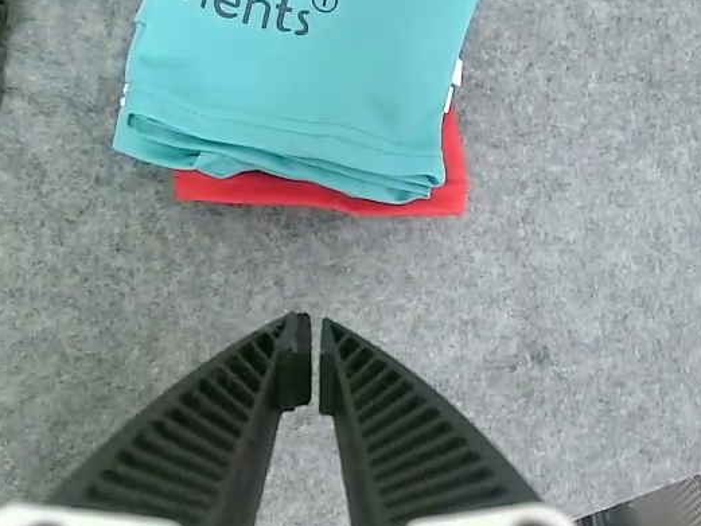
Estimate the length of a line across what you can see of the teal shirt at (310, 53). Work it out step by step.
Real span ≈ 14.8 cm
Edge pixels: (132, 41), (461, 64)
Span in the image = √((461 − 132)² + (64 − 41)²) = 330 px
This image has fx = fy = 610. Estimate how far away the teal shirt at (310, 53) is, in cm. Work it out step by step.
Distance from the camera = focal length × real span / span in the image = 610 × 14.8 / 330 = 27.4 cm
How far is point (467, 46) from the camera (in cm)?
34.5
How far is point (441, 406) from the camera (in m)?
0.10
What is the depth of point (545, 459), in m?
0.35
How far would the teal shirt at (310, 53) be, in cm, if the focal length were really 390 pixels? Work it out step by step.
Distance from the camera = focal length × real span / span in the image = 390 × 14.8 / 330 = 17.5 cm
